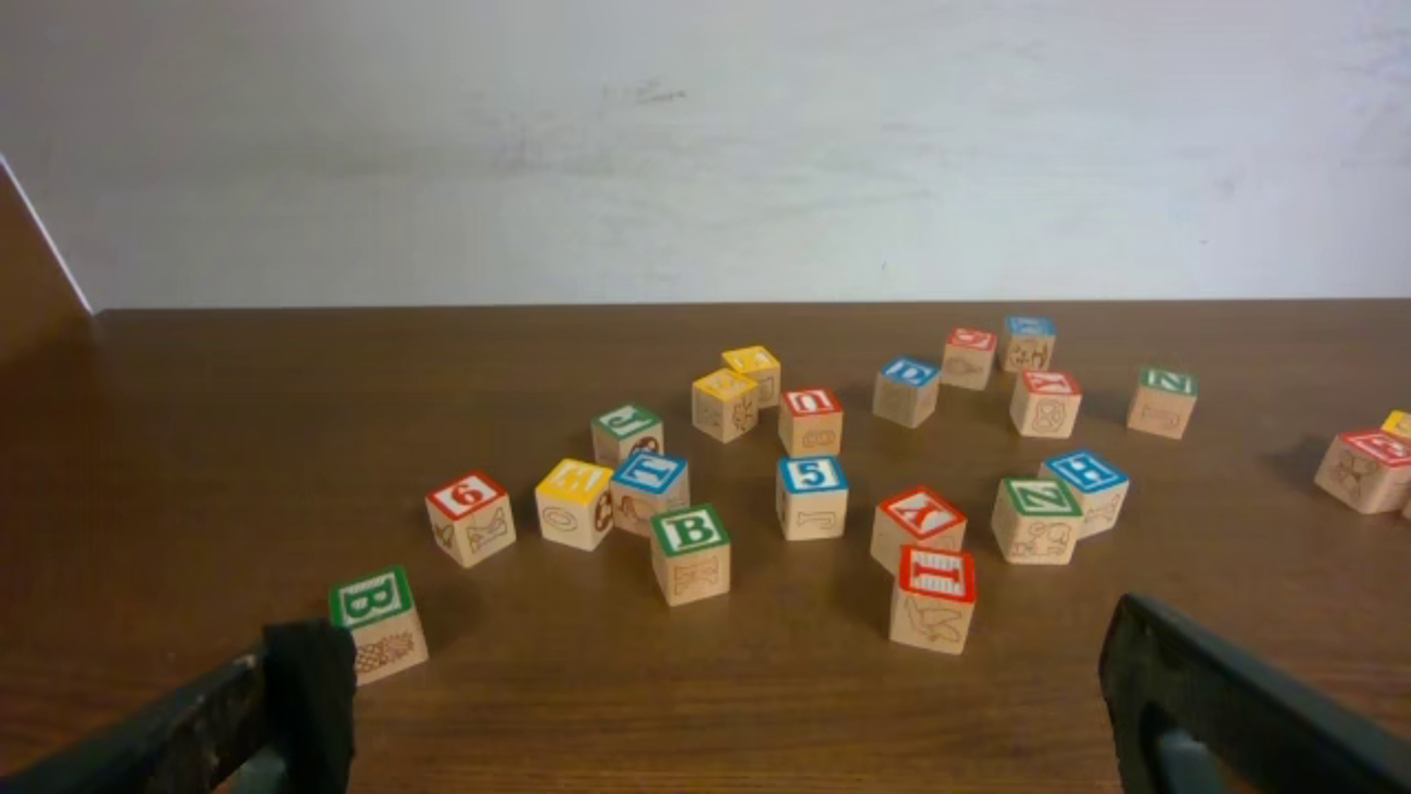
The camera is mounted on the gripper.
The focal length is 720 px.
front-most of the yellow block @ (576, 481), the green block @ (369, 598) - The green block
required jaw opening for the wooden block @ (688, 530) - 3 centimeters
